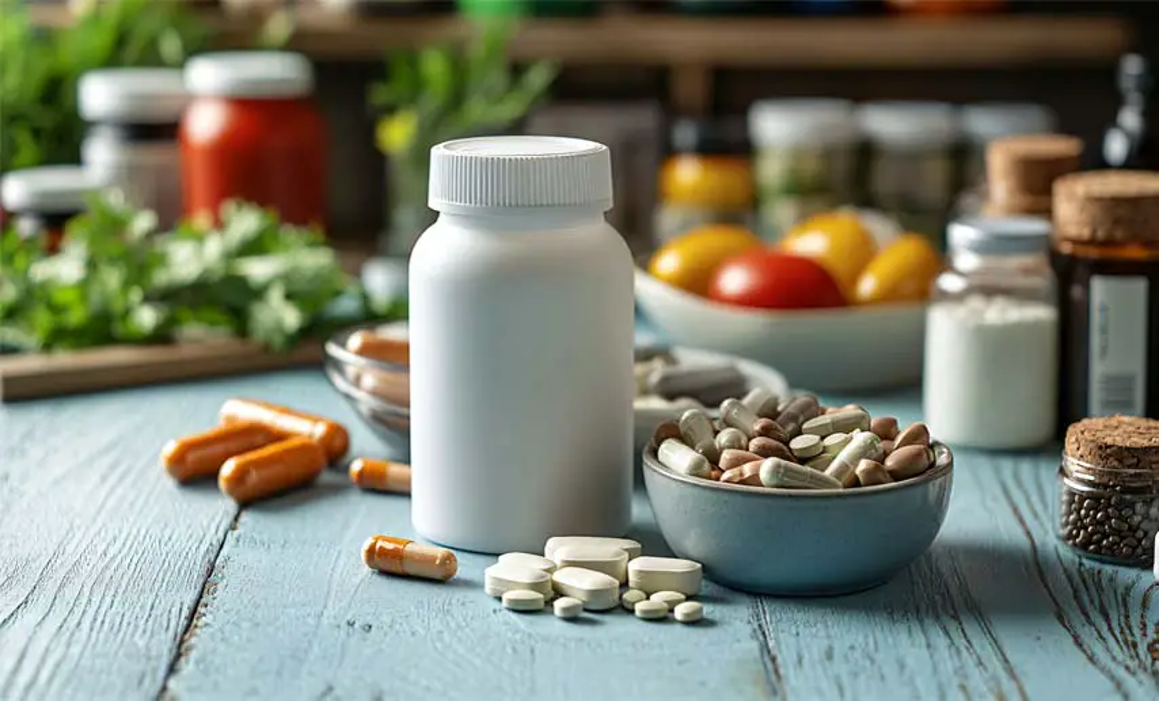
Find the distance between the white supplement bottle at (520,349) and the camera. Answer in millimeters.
It's 792 mm away.
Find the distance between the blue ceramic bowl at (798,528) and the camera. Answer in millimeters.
It's 761 mm away.
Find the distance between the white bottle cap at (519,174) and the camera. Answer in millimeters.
It's 783 mm away.
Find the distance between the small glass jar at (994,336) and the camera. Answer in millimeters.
It's 926 mm away.
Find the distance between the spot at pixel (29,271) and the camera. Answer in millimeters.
It's 1097 mm away.
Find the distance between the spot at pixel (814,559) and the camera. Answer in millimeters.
It's 767 mm away.
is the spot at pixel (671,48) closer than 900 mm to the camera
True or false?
false
